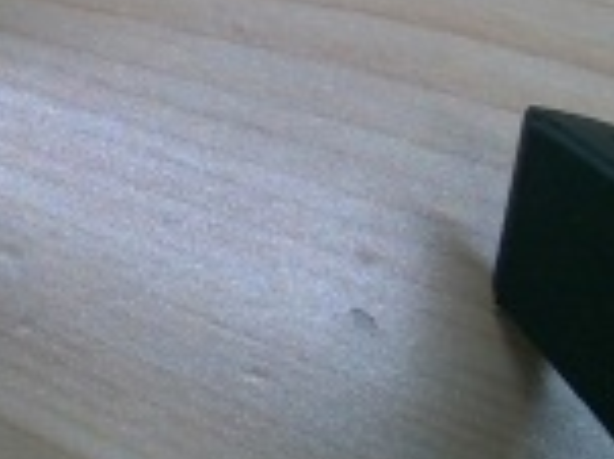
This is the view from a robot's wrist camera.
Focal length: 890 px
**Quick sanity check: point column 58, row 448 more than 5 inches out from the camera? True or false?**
false

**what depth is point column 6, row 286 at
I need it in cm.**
~9.8 centimetres

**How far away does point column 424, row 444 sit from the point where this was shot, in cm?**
~10.2 centimetres

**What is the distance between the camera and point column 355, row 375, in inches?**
~4.1 inches

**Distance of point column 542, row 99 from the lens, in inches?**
~4.8 inches

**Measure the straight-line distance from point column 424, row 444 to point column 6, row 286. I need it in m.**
~0.049 metres

